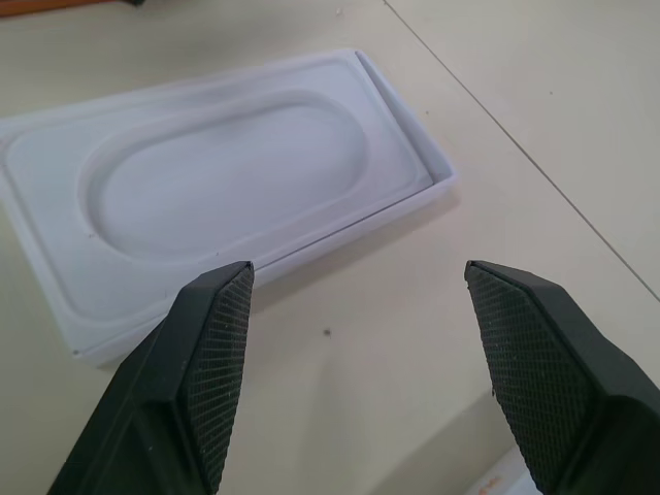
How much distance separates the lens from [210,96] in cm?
19.3

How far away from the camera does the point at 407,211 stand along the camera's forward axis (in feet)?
0.618

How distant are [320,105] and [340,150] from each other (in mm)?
29

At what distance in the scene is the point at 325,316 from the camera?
0.529 ft

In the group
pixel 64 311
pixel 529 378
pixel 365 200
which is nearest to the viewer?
pixel 529 378

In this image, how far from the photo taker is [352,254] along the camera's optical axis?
0.176m

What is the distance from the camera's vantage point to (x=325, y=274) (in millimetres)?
169

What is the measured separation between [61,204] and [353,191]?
117 millimetres

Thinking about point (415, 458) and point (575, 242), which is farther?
point (575, 242)

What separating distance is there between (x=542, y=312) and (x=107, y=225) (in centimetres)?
14.9

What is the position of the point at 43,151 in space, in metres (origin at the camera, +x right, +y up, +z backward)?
(-0.109, 0.037, -0.156)

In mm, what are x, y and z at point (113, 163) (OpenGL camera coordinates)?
(-86, 34, -165)

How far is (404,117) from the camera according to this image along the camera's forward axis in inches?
8.38

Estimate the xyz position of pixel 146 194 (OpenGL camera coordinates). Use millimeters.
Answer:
(-72, 22, -165)

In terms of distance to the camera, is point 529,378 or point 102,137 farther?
point 102,137

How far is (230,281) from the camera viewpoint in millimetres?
85

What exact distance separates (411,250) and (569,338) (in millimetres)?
121

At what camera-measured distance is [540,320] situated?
2.71 inches

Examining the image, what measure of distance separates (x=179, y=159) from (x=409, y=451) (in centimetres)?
15.0

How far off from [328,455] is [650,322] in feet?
0.584

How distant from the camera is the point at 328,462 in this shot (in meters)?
0.138

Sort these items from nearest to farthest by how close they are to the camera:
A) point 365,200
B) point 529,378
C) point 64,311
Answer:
point 529,378 < point 64,311 < point 365,200
